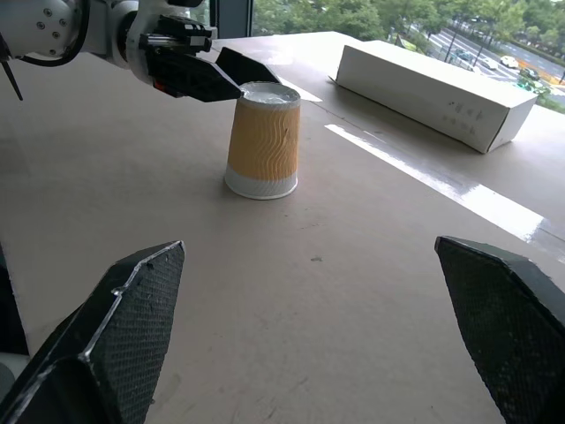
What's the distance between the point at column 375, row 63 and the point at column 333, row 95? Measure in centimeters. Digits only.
7.7
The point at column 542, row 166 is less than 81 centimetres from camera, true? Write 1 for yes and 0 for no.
1
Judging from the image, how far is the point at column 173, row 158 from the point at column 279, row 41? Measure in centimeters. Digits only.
53.1
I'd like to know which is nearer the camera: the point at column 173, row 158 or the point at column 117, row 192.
point at column 117, row 192
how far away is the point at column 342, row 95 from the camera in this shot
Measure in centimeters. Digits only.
54.0
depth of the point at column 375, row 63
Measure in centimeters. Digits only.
51.5
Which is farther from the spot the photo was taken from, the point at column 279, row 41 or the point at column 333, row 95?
point at column 279, row 41
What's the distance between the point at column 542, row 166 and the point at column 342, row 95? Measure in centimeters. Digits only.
28.0
